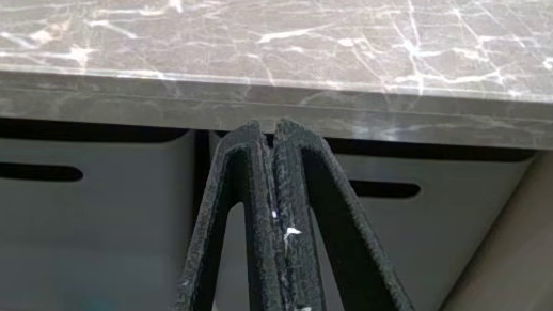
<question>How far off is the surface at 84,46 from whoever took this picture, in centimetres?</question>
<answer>Roughly 38.6 cm</answer>
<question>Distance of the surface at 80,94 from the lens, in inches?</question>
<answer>Roughly 15.1 in</answer>
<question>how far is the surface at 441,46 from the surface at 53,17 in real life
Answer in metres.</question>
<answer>Roughly 0.228 m</answer>
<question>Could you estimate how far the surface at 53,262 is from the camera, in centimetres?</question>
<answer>Roughly 64.9 cm</answer>
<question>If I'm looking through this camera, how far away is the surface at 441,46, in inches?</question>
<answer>Roughly 16.3 in</answer>
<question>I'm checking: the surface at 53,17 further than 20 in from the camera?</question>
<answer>No</answer>
